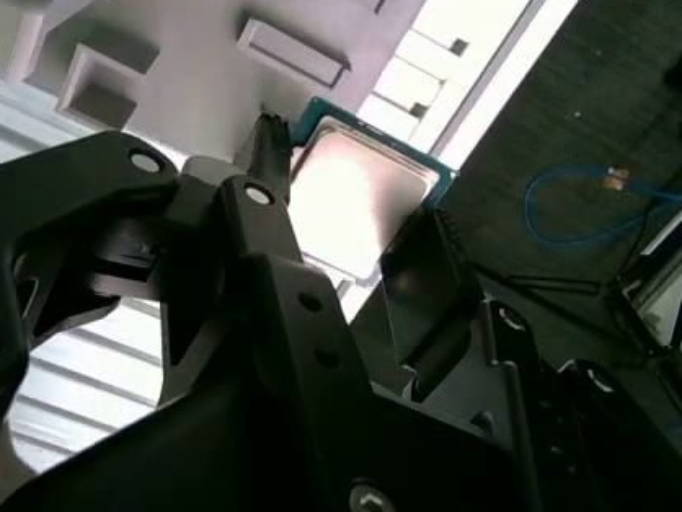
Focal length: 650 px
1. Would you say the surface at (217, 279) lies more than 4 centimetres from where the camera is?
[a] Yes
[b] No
a
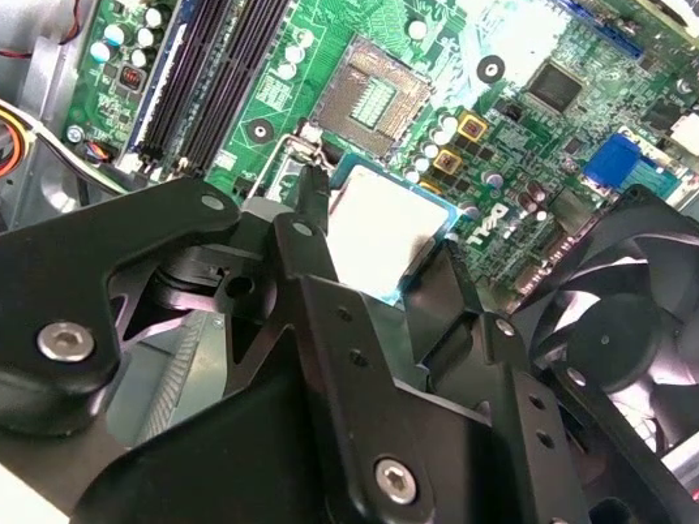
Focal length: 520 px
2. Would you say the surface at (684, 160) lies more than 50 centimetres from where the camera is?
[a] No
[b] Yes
a
